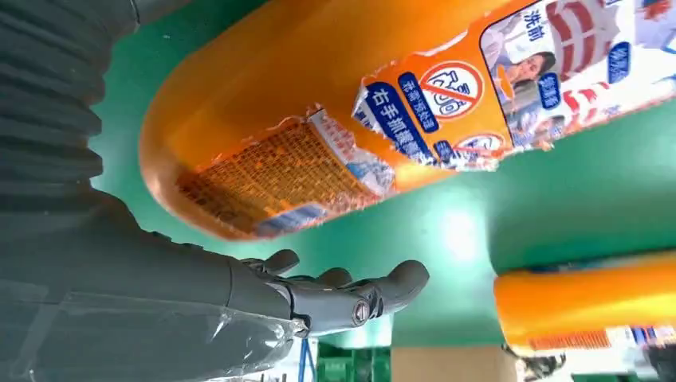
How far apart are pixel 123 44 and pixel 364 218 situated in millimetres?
193

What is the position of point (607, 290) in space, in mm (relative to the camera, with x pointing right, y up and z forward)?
(220, -79, 279)

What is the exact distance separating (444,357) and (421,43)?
2.370 ft

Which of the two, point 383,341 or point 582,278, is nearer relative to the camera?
point 582,278

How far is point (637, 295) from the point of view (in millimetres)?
268

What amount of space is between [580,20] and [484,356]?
705mm

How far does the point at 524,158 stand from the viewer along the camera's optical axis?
21.5 centimetres

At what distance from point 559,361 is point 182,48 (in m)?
0.79

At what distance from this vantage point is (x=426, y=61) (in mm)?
88

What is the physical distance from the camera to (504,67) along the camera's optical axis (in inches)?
3.42

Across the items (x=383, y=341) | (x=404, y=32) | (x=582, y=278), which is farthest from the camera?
(x=383, y=341)

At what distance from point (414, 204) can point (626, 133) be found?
13.2 centimetres

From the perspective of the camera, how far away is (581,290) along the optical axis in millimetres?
288

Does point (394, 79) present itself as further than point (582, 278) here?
No

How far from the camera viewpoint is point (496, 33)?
8.1 cm

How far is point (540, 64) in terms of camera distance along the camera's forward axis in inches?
3.38

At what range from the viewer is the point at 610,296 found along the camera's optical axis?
27.7 cm

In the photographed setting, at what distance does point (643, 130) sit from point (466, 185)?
99mm

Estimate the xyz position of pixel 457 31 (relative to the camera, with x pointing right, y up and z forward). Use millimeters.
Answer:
(28, 39, 82)

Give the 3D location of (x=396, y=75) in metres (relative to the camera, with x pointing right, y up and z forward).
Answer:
(0.016, 0.032, 0.092)

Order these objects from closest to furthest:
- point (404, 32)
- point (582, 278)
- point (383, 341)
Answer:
point (404, 32) → point (582, 278) → point (383, 341)

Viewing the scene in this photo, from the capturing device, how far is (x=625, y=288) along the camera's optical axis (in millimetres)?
273
